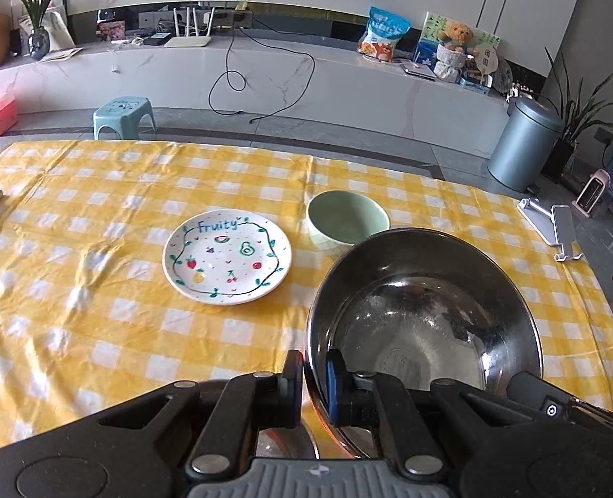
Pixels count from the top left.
Q1. Looking at this photo, would you say the point at x=394, y=440 is nearer to the camera than the point at x=464, y=90? Return a boolean.
A1. True

Q2. Could you estimate how far the point at x=407, y=237 is from the camera? Measure in centimeters.
A2. 18.4 centimetres.

Q3. What is the true 3D distance from the point at x=31, y=170 to the point at x=63, y=346? Measure in centimeters.
A3. 39.3 centimetres.

Q4. What's the spatial distance between the point at x=407, y=237 and the point at x=464, y=90? Measure in centimeters.
A4. 158.9 centimetres.

Q5. Let me know the depth of the point at x=31, y=170. Measure in centimeters.
A5. 50.0 centimetres.

